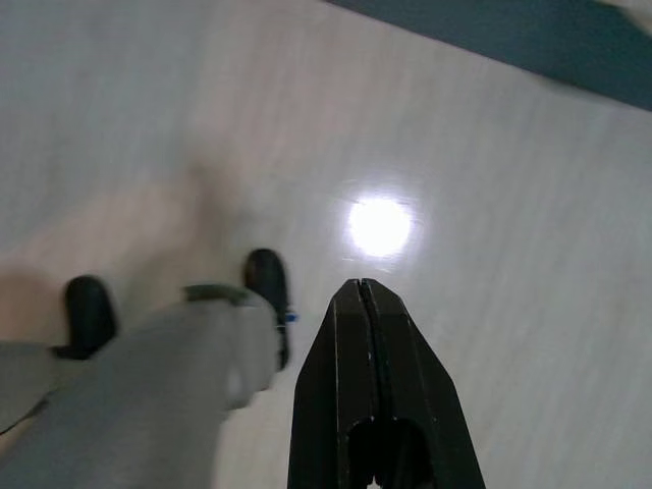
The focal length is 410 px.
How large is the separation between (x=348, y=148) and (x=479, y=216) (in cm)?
22.9

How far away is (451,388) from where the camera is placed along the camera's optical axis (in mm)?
74

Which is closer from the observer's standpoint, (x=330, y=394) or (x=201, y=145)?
(x=330, y=394)

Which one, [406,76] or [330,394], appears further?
[406,76]

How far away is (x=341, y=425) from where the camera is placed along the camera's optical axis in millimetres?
65

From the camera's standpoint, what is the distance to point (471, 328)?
2.121ft

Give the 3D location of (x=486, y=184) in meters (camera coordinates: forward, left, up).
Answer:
(0.631, -0.248, 0.087)

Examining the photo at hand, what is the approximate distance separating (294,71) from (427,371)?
23.86 inches

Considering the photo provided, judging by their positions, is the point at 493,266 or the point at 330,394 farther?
the point at 493,266

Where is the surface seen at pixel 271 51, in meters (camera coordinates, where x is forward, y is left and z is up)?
(0.608, 0.081, 0.283)

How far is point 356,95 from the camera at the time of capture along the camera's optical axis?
613 millimetres

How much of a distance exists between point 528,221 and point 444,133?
189 mm

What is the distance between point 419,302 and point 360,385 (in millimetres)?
592

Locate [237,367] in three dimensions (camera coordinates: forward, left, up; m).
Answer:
(0.265, 0.057, -0.082)

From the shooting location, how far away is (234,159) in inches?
24.34

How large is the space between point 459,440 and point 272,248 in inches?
22.74

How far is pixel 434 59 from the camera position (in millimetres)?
608

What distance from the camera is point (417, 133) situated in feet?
2.020

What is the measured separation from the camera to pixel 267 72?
0.610 meters

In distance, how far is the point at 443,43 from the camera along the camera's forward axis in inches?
23.85

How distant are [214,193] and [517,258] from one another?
0.480 meters
